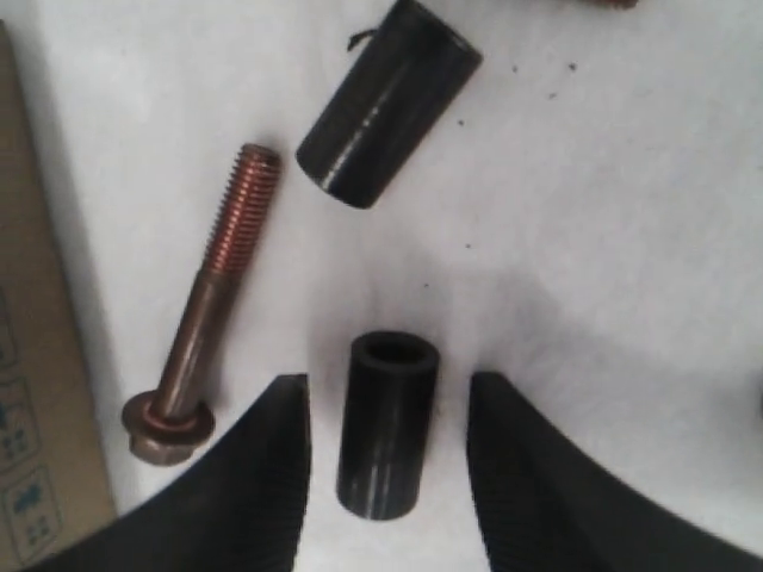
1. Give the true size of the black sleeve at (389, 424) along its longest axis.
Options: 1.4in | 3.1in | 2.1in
1.4in
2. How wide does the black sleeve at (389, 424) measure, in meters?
0.016m.
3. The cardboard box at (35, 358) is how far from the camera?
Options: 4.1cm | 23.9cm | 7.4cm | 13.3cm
13.3cm
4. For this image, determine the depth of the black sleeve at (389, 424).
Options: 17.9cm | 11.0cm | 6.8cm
11.0cm
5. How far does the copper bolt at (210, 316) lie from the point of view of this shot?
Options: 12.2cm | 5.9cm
12.2cm
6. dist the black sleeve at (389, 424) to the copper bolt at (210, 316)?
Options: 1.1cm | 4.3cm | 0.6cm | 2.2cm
4.3cm
